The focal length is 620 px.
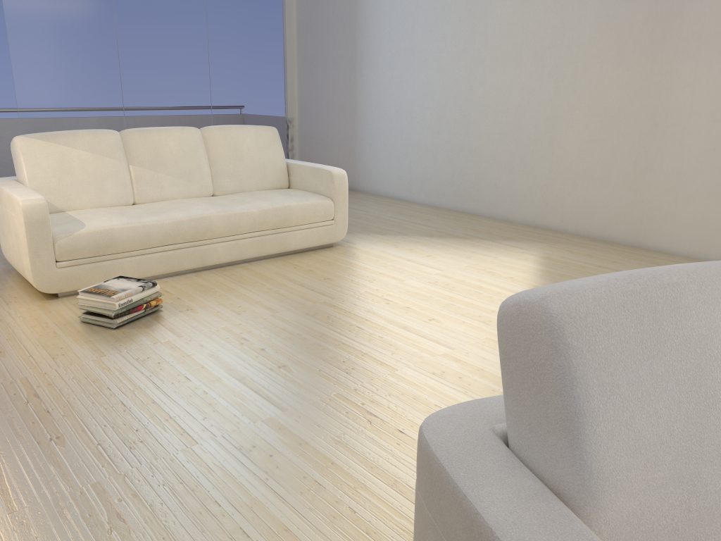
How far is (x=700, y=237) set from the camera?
14.2 ft

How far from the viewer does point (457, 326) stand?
3.10 meters

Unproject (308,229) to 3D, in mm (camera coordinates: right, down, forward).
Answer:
(-366, -287, 4421)

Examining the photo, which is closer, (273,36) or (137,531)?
(137,531)

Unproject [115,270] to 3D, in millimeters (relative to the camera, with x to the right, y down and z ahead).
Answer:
(-1414, 2, 3597)

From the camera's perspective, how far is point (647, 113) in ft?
14.7

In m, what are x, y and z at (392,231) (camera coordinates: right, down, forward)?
(0.26, -0.32, 5.14)

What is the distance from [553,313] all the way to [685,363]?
216 millimetres

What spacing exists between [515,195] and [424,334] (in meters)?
2.87

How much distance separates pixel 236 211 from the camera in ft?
13.2

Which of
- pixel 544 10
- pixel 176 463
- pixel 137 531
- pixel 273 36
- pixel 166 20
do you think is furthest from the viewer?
pixel 273 36

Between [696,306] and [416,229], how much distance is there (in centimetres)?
430

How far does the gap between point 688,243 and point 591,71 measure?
147cm

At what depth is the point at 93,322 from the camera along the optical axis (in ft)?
10.1

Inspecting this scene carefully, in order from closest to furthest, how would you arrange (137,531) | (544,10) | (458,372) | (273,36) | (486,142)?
(137,531) → (458,372) → (544,10) → (486,142) → (273,36)

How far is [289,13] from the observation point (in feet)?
24.4

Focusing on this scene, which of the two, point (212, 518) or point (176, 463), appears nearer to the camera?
point (212, 518)

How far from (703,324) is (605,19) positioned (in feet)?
14.2

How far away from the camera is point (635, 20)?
14.5 feet

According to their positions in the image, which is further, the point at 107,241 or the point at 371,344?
the point at 107,241

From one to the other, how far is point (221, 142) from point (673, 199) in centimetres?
326

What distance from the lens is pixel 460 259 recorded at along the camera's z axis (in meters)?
4.31

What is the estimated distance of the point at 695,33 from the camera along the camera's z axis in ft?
13.6
